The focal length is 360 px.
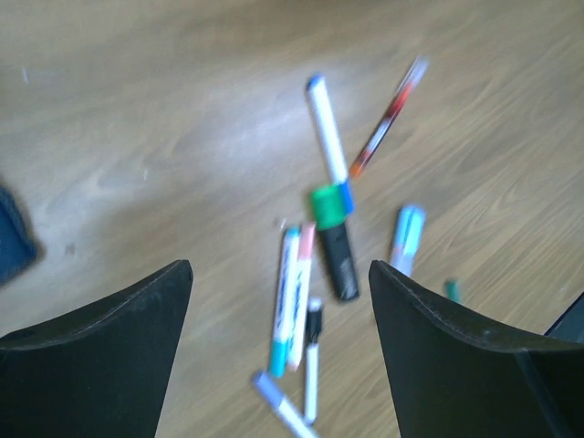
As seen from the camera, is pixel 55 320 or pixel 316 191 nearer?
pixel 55 320

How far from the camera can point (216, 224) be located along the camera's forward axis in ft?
0.92

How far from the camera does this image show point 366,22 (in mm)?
336

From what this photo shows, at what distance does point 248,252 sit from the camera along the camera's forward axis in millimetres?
292

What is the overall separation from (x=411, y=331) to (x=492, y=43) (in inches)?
17.25

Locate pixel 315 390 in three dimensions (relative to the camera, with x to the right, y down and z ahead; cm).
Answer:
(1.8, 14.5, 31.0)

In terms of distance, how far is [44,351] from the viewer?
6.3 cm

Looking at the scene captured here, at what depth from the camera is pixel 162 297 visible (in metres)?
0.12

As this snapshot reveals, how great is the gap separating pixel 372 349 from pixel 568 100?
1.406 feet

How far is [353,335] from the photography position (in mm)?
336

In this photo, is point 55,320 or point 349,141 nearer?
point 55,320

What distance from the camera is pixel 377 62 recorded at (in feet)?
1.12

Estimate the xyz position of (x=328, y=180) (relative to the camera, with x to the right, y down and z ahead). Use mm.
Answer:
(31, -39, 322)

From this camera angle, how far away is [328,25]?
319 millimetres

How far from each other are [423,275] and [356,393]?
13.6 cm

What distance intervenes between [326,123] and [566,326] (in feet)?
1.43

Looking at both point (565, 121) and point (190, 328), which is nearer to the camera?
point (190, 328)

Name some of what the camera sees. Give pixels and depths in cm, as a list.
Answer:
- slim red pen (388,119): 33.9 cm
- green cap (328,207): 30.5 cm
